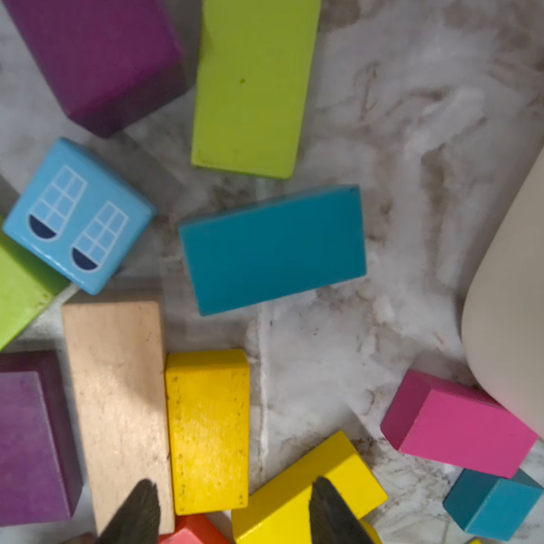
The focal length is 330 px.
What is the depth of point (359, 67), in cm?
10.1
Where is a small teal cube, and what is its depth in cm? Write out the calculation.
Pixel: (78, 216)
Edges: (45, 262), (111, 171)
Size in the image = sqrt((111 - 45)**2 + (262 - 171)**2) = 112 px
Actual size ~ 2.9 cm
Depth = focal length * actual size / size in the image = 330 * 2.9 / 112 = 8.5 cm
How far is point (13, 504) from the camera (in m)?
0.117
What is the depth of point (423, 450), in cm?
13.2
